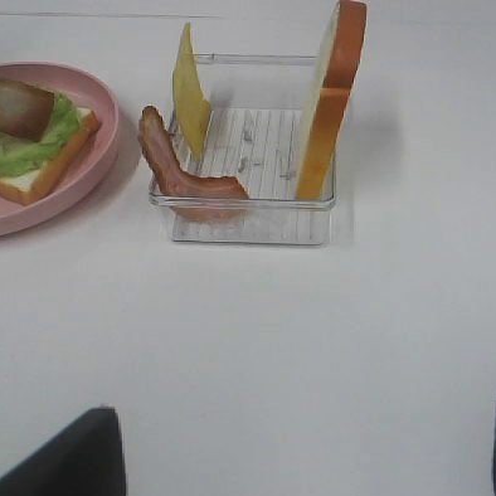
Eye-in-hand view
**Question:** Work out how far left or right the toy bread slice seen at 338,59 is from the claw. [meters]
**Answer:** right: 0.032

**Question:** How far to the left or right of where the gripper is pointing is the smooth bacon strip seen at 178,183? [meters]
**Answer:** left: 0.080

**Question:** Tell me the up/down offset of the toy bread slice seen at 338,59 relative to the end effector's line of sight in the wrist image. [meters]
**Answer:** up: 0.059

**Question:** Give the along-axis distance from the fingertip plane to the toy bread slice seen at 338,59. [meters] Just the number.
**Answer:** 0.332

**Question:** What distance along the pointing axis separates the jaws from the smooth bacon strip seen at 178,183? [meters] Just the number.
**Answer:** 0.345

